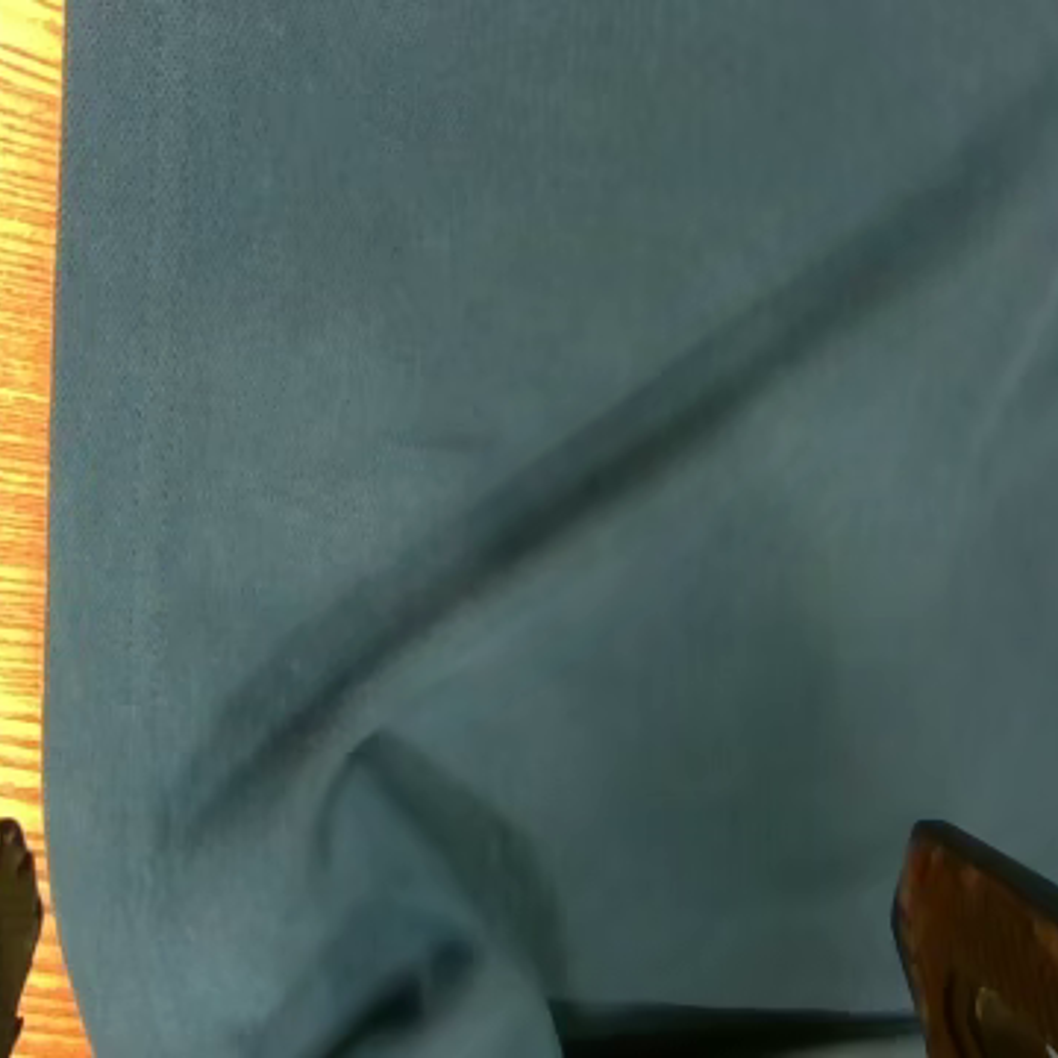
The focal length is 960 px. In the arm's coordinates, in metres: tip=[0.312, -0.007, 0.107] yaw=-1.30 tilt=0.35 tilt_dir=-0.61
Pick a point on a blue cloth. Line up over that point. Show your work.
Blue cloth: at (739, 383)
Spot straight below the gripper: (319, 559)
Gap right in the picture ≈ 0.101 m
Gap up in the picture ≈ 0.037 m
Picture right, in the arm's axes = (cos(yaw), sin(yaw)) = (cos(-1.30), sin(-1.30)) = (0.267, -0.964)
Picture up, in the arm's axes = (-sin(yaw), cos(yaw)) = (0.964, 0.267)
Move = gap right × picture right + gap up × picture up = 0.101 × (0.267, -0.964) + 0.037 × (0.964, 0.267) = (0.063, -0.087) m
New position = tip + move = (0.312, -0.007) + (0.063, -0.087) = (0.375, -0.094) m
Distance to move = √(0.063² + (-0.087)²) = 0.107 m
Lined up already (within 0.02 m)? 0.107 ≥ 0.02, so no
